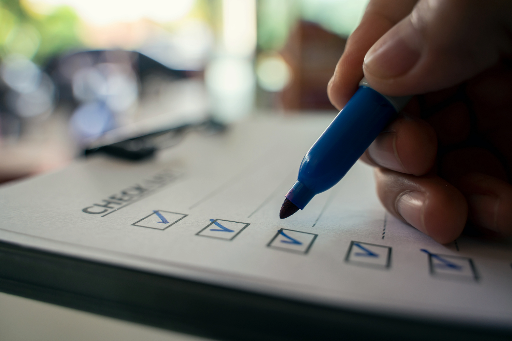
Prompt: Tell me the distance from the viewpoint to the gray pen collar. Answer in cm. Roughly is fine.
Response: 10cm

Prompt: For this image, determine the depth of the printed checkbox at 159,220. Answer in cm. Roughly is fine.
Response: 10cm

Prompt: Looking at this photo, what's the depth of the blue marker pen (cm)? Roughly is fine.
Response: 10cm

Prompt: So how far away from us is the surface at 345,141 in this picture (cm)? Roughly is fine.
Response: 10cm

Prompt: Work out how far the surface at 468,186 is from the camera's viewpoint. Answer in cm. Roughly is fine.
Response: 10cm

